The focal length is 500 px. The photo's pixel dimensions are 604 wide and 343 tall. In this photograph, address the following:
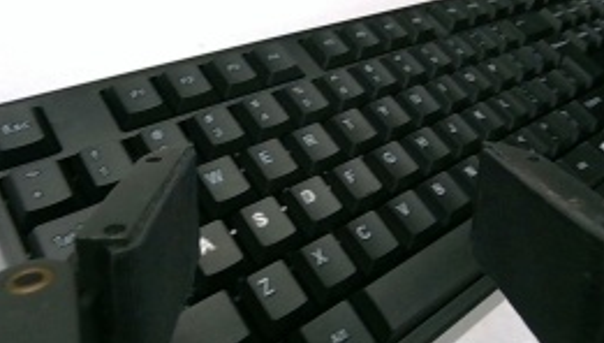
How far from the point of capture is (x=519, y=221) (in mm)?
90

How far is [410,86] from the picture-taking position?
0.710 ft

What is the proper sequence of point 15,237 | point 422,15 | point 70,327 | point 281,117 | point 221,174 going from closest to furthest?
point 70,327 < point 15,237 < point 221,174 < point 281,117 < point 422,15

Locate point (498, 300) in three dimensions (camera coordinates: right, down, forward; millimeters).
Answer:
(71, 46, 184)

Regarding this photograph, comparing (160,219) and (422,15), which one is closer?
(160,219)

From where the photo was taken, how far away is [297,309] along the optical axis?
14.0cm

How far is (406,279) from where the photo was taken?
0.157 meters

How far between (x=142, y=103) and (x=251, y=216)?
0.053 meters

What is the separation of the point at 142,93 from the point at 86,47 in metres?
0.056

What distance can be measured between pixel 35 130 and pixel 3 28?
7.8 cm

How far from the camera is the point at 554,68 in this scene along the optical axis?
0.259 m

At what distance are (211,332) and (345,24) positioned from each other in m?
0.152

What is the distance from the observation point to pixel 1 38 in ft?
0.632

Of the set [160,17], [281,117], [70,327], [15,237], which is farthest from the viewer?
[160,17]

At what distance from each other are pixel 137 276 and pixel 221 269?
0.232ft

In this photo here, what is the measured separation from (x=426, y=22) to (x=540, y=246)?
0.597 ft

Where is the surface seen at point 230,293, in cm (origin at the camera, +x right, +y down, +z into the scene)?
(-2.0, 3.4, 14.3)

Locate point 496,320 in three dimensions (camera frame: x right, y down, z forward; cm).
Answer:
(6.8, 5.2, 17.9)

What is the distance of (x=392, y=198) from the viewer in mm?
180

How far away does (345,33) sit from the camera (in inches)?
8.62

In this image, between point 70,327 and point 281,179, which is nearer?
point 70,327

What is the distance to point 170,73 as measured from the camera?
0.175m

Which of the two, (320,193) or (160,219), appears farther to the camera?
(320,193)
